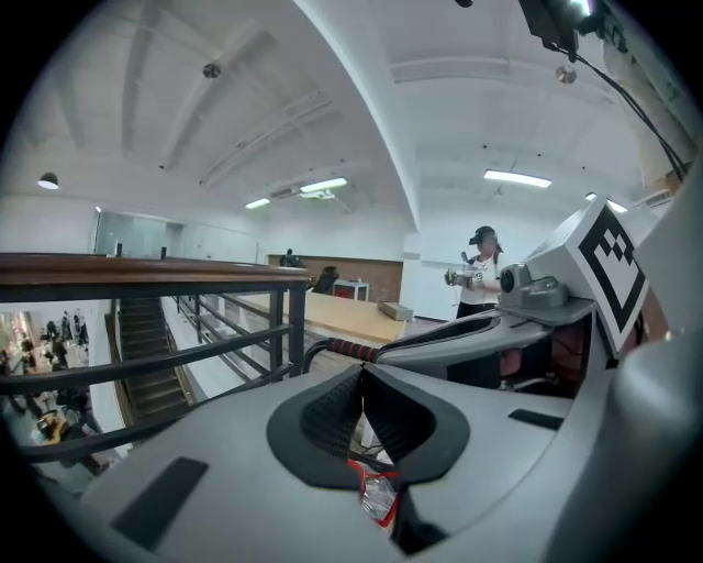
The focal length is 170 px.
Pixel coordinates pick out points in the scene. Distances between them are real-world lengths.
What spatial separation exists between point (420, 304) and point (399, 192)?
280.2 centimetres

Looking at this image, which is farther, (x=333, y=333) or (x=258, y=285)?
(x=333, y=333)

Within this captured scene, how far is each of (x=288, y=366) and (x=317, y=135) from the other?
134.91 inches

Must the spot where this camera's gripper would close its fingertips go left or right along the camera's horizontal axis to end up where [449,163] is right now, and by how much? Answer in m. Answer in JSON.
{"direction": "right", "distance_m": 1.686}

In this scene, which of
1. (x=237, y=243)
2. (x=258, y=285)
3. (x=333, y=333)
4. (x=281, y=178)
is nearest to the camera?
(x=258, y=285)

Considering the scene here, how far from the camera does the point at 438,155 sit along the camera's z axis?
2.428m

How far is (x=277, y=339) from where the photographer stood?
0.727 meters

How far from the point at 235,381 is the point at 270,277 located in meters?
1.190

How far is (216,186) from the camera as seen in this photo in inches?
152.37

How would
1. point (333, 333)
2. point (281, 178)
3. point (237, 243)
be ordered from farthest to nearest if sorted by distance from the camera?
1. point (237, 243)
2. point (281, 178)
3. point (333, 333)

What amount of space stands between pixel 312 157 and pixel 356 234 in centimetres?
223.5

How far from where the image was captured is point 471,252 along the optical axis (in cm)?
334.3

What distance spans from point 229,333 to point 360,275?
11.031ft

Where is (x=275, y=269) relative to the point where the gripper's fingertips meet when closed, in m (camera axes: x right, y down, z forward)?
(-0.282, -0.090, 0.413)

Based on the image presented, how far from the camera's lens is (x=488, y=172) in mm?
1923

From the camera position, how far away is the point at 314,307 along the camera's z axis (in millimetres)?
1136

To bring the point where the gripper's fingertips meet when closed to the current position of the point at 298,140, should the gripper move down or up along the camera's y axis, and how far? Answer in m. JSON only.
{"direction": "up", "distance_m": 2.677}

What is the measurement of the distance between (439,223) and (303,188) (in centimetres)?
328.3

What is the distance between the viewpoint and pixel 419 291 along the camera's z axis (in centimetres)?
397.3

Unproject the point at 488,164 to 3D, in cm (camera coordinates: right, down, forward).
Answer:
(238.4, -211.9, 217.1)

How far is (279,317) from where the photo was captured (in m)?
0.726

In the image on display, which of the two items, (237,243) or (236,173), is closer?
(236,173)

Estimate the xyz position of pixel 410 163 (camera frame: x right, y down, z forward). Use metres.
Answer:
(0.832, -1.840, 2.217)

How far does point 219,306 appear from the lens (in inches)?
73.55

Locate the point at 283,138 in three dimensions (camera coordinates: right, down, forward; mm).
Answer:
(-1358, -2662, 2378)

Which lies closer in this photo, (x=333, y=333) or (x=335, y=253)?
(x=333, y=333)

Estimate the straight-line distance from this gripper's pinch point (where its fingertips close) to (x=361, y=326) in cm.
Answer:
74.9
